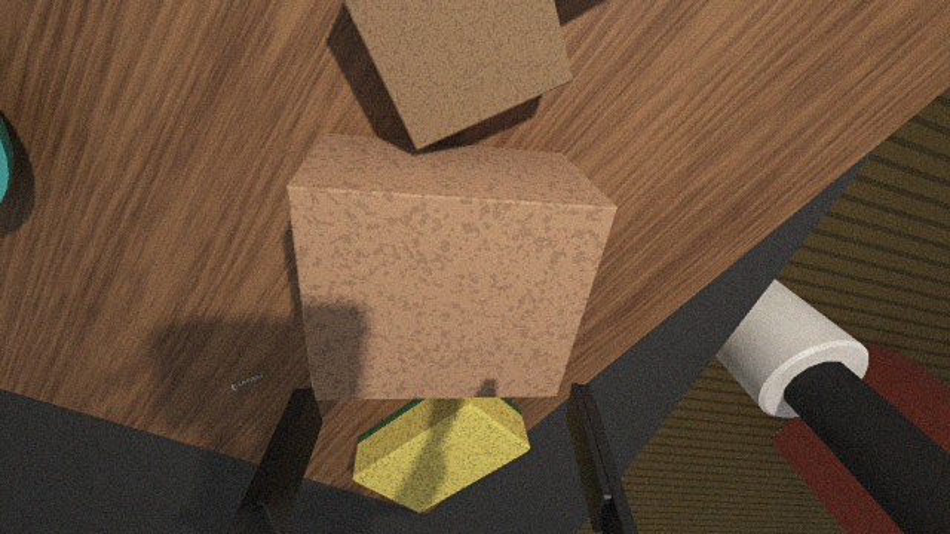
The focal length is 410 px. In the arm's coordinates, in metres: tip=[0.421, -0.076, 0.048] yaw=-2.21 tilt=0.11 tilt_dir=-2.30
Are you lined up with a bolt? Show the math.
Bolt: pixel (245, 381)
Spot straight below the gripper: (436, 303)
Offset right in the picture ≈ -0.135 m
Offset up in the picture ≈ -0.109 m
Picture right, in the arm's axes = (cos(yaw), sin(yaw)) = (cos(-2.21), sin(-2.21)) = (-0.597, -0.803)
Picture up, in the arm's axes = (-sin(yaw), cos(yaw)) = (0.803, -0.597)
Move = offset right × picture right + offset up × picture up = -0.135 × (-0.597, -0.803) + (-0.109) × (0.803, -0.597) = (-0.007, 0.173) m
Target = tip + move = (0.421, -0.076) + (-0.007, 0.173) = (0.414, 0.097) m
Length of the move = √((-0.007)² + 0.173²) = 0.173 m
Lined up (within 0.02 m)? 0.173 ≥ 0.02, so no
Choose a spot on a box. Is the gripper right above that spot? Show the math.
Box: pixel (441, 267)
Spot straight below the gripper: (436, 303)
Offset right in the picture ≈ 0.003 m
Offset up in the picture ≈ 0.018 m
Picture right, in the arm's axes = (cos(yaw), sin(yaw)) = (cos(-2.21), sin(-2.21)) = (-0.597, -0.803)
Picture up, in the arm's axes = (-sin(yaw), cos(yaw)) = (0.803, -0.597)
Move = offset right × picture right + offset up × picture up = 0.003 × (-0.597, -0.803) + 0.018 × (0.803, -0.597) = (0.013, -0.013) m
Target = tip + move = (0.421, -0.076) + (0.013, -0.013) = (0.434, -0.089) m
Length of the move = √(0.013² + (-0.013)²) = 0.018 m
Lined up (within 0.02 m)? 0.018 < 0.02, so yes
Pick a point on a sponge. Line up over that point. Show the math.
Sponge: pixel (438, 448)
Spot straight below the gripper: (436, 303)
Offset right in the picture ≈ -0.006 m
Offset up in the picture ≈ -0.158 m
Picture right, in the arm's axes = (cos(yaw), sin(yaw)) = (cos(-2.21), sin(-2.21)) = (-0.597, -0.803)
Picture up, in the arm's axes = (-sin(yaw), cos(yaw)) = (0.803, -0.597)
Move = offset right × picture right + offset up × picture up = -0.006 × (-0.597, -0.803) + (-0.158) × (0.803, -0.597) = (-0.123, 0.099) m
Target = tip + move = (0.421, -0.076) + (-0.123, 0.099) = (0.298, 0.023) m
Length of the move = √((-0.123)² + 0.099²) = 0.158 m
Already lined up (within 0.02 m)? 0.158 ≥ 0.02, so no
